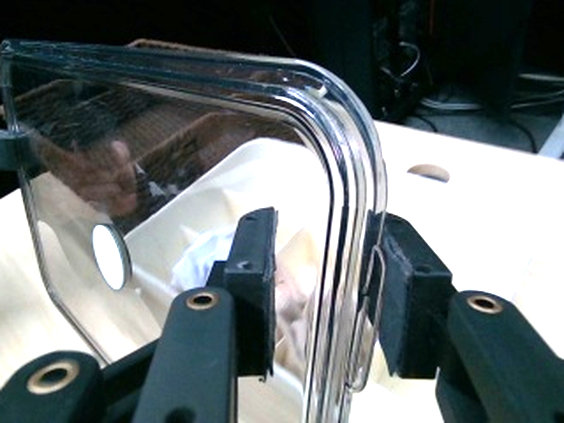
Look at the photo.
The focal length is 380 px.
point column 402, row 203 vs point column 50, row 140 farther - point column 402, row 203
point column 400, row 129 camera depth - 52.7 centimeters
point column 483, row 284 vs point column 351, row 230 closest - point column 351, row 230
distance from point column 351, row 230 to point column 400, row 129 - 48.5 centimeters
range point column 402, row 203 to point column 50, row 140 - 28.7 centimeters
